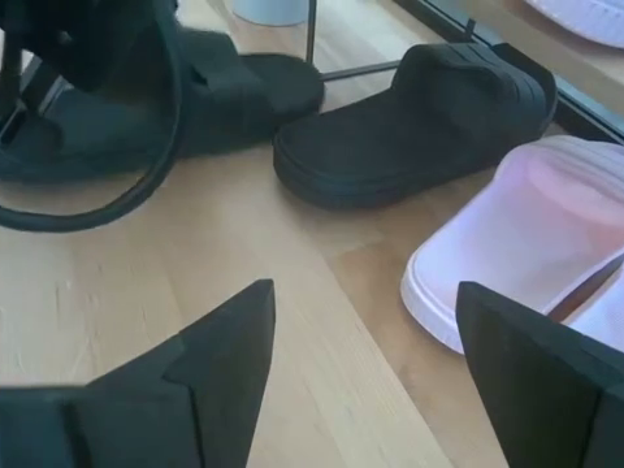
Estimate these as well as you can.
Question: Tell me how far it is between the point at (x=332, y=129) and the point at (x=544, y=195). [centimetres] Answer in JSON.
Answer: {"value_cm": 16.7}

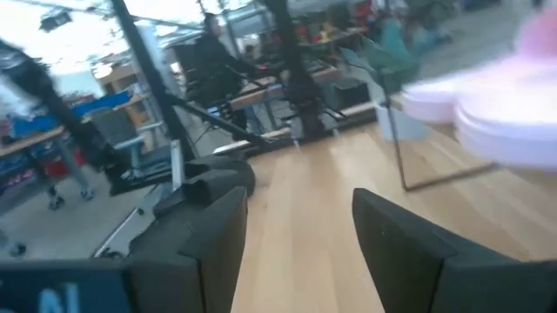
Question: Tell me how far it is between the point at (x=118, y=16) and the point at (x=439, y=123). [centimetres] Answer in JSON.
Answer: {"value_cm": 68.6}

